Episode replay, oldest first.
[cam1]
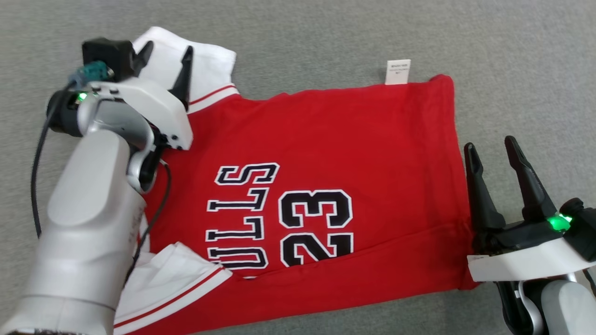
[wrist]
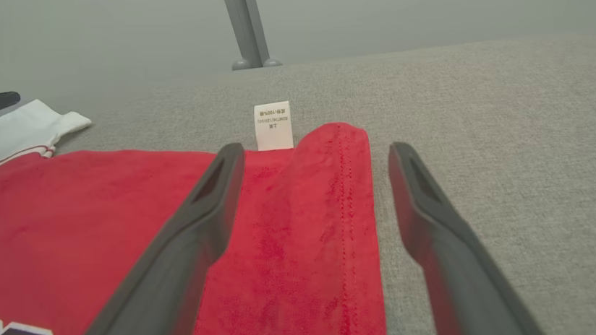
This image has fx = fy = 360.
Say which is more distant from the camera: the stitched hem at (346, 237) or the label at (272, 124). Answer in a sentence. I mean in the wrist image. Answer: Given the stitched hem at (346, 237) and the label at (272, 124), the farther one from the lens is the label.
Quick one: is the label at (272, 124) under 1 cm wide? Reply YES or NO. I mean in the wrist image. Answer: NO
